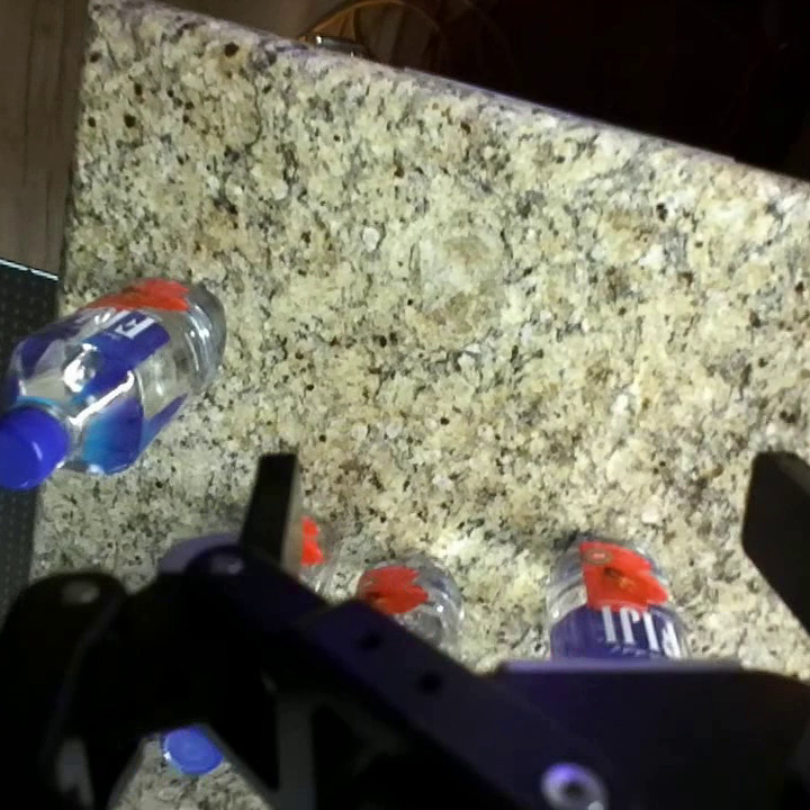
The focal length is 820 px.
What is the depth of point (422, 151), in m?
0.428
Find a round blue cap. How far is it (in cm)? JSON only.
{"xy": [192, 757], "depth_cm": 36.7}
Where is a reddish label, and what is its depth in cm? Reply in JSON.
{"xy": [622, 586], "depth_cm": 44.1}
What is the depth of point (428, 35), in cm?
117.3
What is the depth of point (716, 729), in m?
0.086
